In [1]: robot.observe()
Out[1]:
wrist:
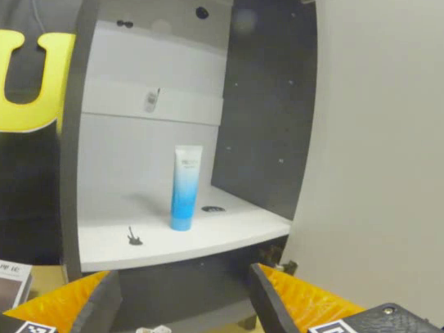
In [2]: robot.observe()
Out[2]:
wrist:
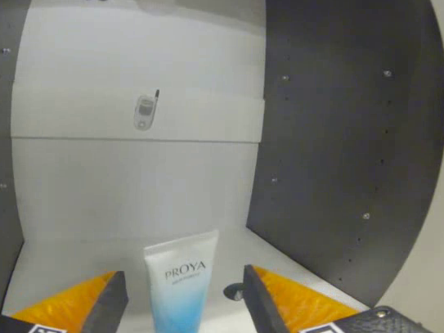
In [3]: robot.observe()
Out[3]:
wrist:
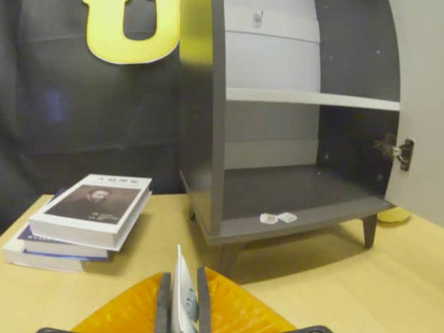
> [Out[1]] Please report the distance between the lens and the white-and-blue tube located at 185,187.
33.6 centimetres
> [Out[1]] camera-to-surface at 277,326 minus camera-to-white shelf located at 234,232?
-26.4 centimetres
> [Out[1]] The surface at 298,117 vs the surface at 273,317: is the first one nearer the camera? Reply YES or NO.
NO
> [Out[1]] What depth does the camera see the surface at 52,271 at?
54.4 centimetres
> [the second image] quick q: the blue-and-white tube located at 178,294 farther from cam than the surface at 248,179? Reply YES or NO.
NO
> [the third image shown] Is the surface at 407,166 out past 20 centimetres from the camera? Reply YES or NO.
YES
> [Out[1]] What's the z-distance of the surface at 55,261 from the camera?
58.2 centimetres
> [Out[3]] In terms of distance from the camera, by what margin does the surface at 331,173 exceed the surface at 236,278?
15.9 centimetres
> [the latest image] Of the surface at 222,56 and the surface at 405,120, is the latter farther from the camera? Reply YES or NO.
YES
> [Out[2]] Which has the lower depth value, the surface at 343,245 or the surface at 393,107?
the surface at 393,107
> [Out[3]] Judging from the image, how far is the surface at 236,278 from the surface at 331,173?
33.4 centimetres
